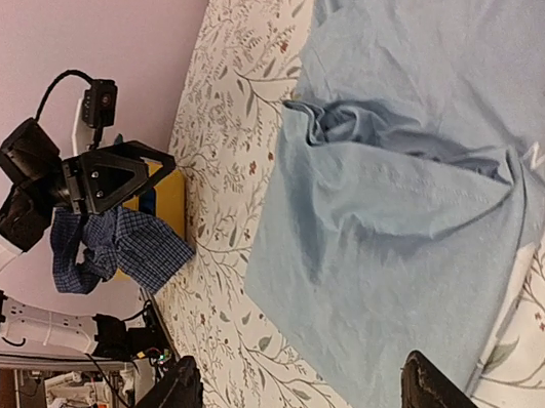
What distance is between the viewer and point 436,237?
0.20 metres

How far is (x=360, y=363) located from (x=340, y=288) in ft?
0.19

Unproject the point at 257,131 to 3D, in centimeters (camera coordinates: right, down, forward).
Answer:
(-1.9, -8.7, 41.5)

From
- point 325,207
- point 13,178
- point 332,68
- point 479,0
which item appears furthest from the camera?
point 13,178

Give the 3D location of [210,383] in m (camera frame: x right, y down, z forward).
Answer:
(-0.095, 0.269, 0.473)

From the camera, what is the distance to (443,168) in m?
0.19

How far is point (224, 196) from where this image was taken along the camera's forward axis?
0.48 m

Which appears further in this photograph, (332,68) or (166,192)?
(166,192)

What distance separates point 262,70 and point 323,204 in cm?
23.4

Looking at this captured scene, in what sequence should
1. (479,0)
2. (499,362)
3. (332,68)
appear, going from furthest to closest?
1. (332,68)
2. (479,0)
3. (499,362)

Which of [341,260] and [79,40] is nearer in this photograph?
[341,260]

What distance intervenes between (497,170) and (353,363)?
16.9 cm

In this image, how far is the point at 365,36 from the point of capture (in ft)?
0.89

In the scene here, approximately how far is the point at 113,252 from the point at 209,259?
0.16 meters

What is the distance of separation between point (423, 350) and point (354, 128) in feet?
0.53

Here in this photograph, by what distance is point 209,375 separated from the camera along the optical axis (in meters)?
0.48

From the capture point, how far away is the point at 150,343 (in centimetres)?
65.5

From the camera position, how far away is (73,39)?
0.61 metres

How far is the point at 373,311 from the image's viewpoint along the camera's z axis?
8.76 inches

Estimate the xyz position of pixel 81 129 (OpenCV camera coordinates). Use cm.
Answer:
(-22.0, -8.3, 35.6)

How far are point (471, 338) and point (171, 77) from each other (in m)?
0.77

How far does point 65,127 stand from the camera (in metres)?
0.66

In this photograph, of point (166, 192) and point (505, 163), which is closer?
point (505, 163)
